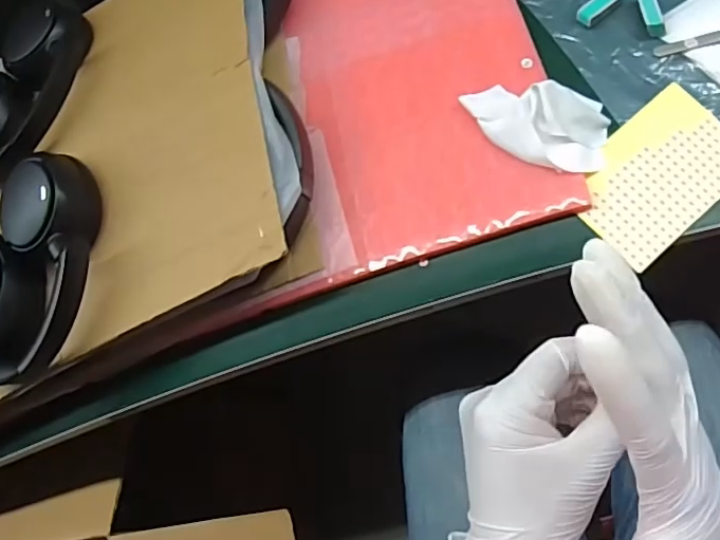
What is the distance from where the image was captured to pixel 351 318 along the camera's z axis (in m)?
0.445

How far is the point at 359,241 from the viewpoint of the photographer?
17.75 inches

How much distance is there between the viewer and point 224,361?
47.2cm

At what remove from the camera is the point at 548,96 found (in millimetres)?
415

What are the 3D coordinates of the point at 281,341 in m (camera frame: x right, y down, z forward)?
(-0.055, 0.048, 0.458)

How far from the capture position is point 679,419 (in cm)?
22.6

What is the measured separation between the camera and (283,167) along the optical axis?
1.395 feet

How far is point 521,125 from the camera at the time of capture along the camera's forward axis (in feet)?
1.390

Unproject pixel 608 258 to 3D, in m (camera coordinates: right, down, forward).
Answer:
(0.096, -0.006, 0.244)

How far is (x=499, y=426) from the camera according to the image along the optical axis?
278 millimetres

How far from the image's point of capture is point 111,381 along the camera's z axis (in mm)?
487
